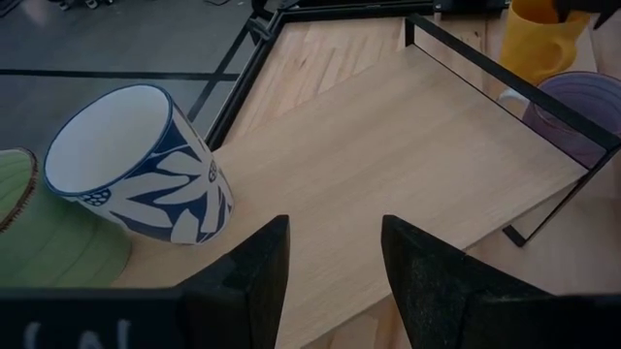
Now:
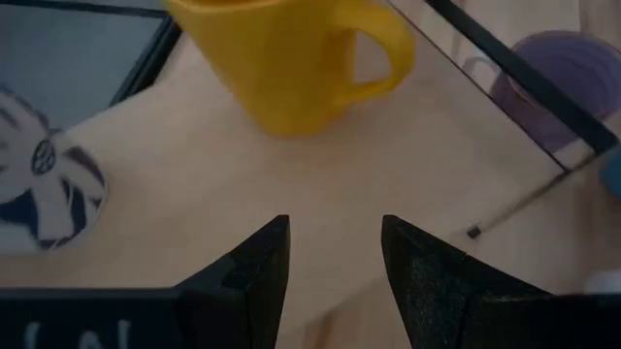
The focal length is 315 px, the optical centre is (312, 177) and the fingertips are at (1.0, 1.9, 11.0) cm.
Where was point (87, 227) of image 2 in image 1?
[224, 226]
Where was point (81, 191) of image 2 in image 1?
[224, 198]
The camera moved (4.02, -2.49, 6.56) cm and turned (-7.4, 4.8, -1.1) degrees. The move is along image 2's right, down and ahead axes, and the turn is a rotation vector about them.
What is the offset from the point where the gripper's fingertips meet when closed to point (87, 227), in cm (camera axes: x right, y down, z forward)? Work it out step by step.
Same point in image 1: (224, 226)
Lens distortion: small
Without the rotation = (224, 226) rotated by (7.4, -4.8, 1.1) degrees = (195, 184)
Parallax in x = 195 - 87 = 108 px
Pixels from centre = 195 - 312 = -117 px
Depth = (focal length × move right - pixels from centre × move ahead) / parallax = (315 × 4.02 - (-117) × 6.56) / 108 = (1266.3 - (-767.52)) / 108 = 2033.82 / 108 = 18.8 cm
Right of the camera ≈ -13.6 cm
Down from the camera ≈ 3.0 cm
Offset = (right, down, depth) - fingertips = (-13.6, 3.0, 18.8) - (1.0, 1.9, 11.0) = (-14.6, 1.1, 7.8) cm
Would closing now pinch that exact spot? no
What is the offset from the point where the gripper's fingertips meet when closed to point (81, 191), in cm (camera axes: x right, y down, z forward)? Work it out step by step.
Same point in image 1: (224, 198)
Lens distortion: small
Without the rotation = (224, 198) rotated by (7.4, -4.8, 1.1) degrees = (195, 155)
Parallax in x = 195 - 81 = 114 px
Pixels from centre = 195 - 312 = -117 px
Depth = (focal length × move right - pixels from centre × move ahead) / parallax = (315 × 4.02 - (-117) × 6.56) / 114 = (1266.3 - (-767.52)) / 114 = 2033.82 / 114 = 17.8 cm
Right of the camera ≈ -13.2 cm
Down from the camera ≈ 0.8 cm
Offset = (right, down, depth) - fingertips = (-13.2, 0.8, 17.8) - (1.0, 1.9, 11.0) = (-14.2, -1.1, 6.8) cm
Would closing now pinch that exact spot? no
